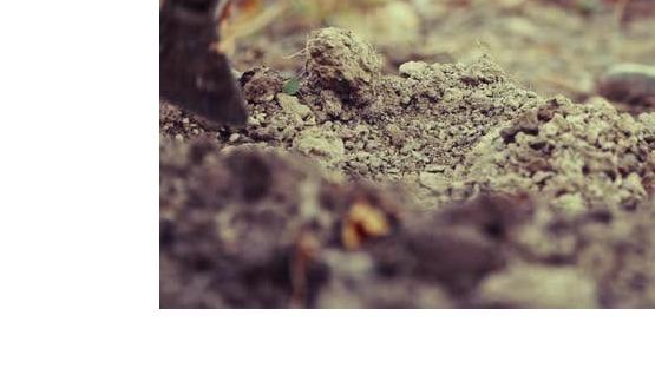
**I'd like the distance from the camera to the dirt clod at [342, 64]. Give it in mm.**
1542 mm.

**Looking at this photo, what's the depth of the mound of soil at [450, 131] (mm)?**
1544 mm.

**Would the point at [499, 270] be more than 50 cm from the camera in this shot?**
Yes.

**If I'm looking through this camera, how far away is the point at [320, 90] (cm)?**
153.9 cm.

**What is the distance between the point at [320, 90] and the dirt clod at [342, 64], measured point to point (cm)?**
3.3 cm.

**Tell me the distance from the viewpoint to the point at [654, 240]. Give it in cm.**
130.0 cm.

